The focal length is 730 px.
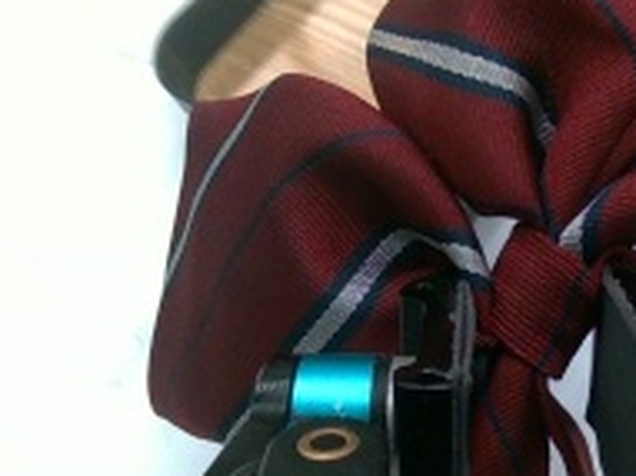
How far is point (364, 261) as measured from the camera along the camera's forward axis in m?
0.098

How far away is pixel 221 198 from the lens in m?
0.111

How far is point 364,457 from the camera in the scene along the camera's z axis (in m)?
0.065

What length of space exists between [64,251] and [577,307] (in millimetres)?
181

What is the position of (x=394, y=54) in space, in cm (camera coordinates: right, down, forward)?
(1.0, -2.4, 9.6)

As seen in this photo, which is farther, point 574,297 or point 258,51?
point 258,51

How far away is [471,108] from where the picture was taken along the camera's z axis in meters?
0.088

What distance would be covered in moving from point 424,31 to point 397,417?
0.160 ft

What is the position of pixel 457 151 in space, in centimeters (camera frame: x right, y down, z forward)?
(1.8, -1.1, 9.1)

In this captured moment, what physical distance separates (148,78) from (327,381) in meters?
0.198

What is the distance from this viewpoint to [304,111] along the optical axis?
100 mm

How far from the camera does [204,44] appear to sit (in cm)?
23.4

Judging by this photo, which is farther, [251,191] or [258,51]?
[258,51]

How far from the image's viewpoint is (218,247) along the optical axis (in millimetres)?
113

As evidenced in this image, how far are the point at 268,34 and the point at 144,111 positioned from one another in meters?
0.047

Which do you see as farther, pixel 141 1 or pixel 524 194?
pixel 141 1

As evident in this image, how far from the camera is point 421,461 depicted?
2.93 inches
